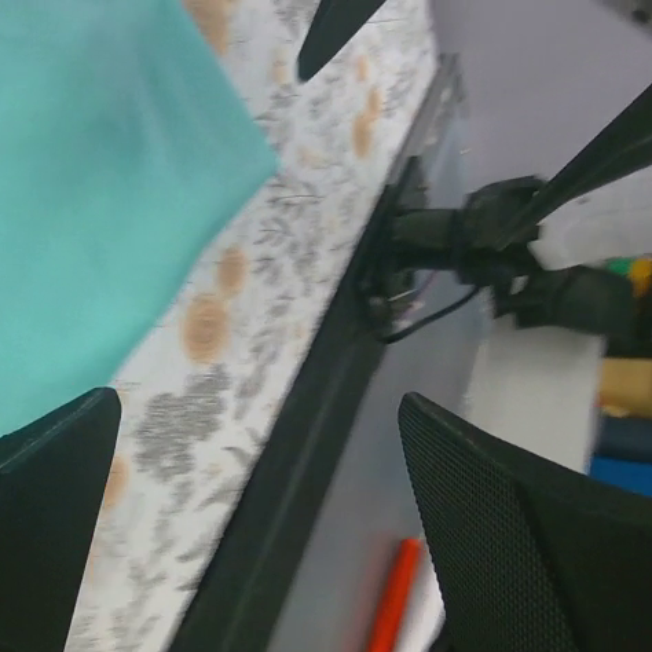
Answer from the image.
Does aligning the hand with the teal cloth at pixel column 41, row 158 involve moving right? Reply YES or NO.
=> NO
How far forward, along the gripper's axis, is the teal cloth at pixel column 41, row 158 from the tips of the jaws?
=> 11.6 cm
